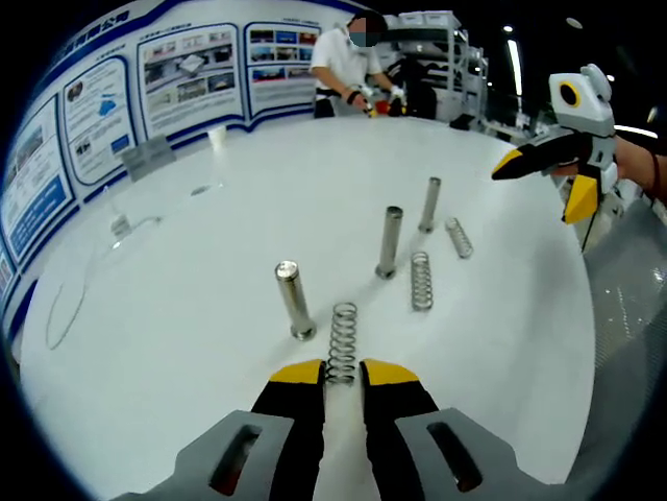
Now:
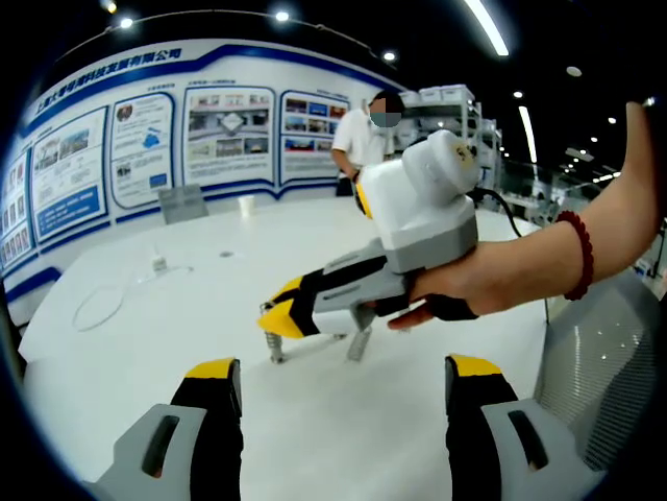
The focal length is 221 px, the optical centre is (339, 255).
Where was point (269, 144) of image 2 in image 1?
[235, 78]
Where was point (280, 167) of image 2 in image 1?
[250, 99]
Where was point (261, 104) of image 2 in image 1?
[222, 41]
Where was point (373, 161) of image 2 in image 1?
[355, 79]
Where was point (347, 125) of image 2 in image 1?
[325, 45]
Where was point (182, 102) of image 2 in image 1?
[135, 59]
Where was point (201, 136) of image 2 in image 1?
[160, 85]
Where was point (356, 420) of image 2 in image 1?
[446, 403]
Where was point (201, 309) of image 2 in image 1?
[174, 270]
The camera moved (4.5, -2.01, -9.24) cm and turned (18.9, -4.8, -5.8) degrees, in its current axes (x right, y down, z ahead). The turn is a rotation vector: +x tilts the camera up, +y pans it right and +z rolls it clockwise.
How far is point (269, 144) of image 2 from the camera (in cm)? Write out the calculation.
Match in image 1: (235, 78)
Lens distortion: too large to triangulate
Depth ~ 202.0 cm
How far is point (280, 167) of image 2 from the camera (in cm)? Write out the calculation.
Match in image 1: (250, 99)
Lens distortion: too large to triangulate
Depth ~ 220.4 cm
